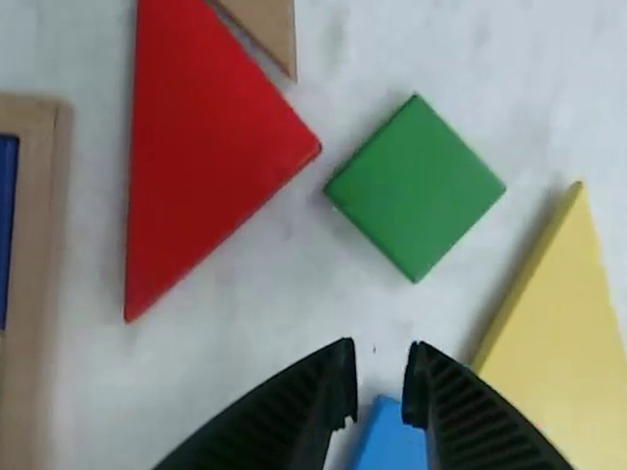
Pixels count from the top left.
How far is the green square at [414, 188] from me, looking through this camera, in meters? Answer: 0.153 m.
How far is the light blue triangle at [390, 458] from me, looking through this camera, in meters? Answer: 0.160 m.
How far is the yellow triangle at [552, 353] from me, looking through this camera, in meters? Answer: 0.160 m.
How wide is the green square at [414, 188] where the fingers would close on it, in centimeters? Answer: 3.7 cm.
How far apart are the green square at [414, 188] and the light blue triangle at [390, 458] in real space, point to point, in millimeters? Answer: 77 mm.
